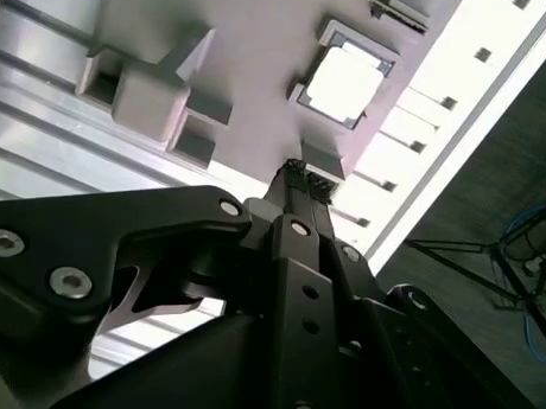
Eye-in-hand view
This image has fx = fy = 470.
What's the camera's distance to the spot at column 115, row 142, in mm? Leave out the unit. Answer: 381
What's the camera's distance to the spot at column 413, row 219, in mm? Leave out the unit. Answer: 413
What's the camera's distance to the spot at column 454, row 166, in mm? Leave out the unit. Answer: 387
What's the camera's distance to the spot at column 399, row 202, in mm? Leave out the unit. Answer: 404
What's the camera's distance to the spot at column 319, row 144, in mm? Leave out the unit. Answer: 372
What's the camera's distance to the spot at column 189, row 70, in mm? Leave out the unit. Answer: 293
